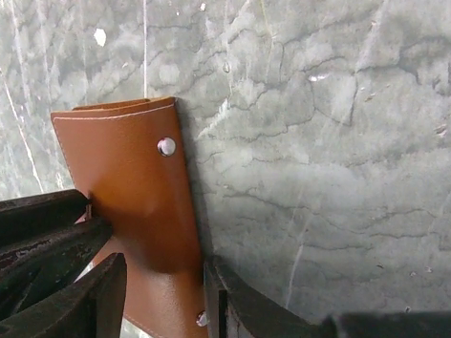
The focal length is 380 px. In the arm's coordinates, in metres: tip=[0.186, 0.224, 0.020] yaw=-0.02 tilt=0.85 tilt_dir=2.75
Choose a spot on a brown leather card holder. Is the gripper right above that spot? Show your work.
Brown leather card holder: at (122, 148)
Going straight down, the gripper lands at: (172, 257)
Gap right in the picture ≈ -0.021 m
Gap up in the picture ≈ 0.042 m
Picture right, in the arm's axes = (cos(yaw), sin(yaw)) = (cos(-0.02), sin(-0.02)) = (1.000, -0.020)
Picture up, in the arm's axes = (-sin(yaw), cos(yaw)) = (0.020, 1.000)
Move = gap right * picture right + gap up * picture up = -0.021 * (1.000, -0.020) + 0.042 * (0.020, 1.000) = (-0.020, 0.042) m
Goal = tip + move = (0.186, 0.224) + (-0.020, 0.042) = (0.166, 0.266) m
Distance to move = sqrt((-0.020)^2 + 0.042^2) = 0.047 m
Lined up (within 0.02 m)? 0.047 >= 0.02, so no
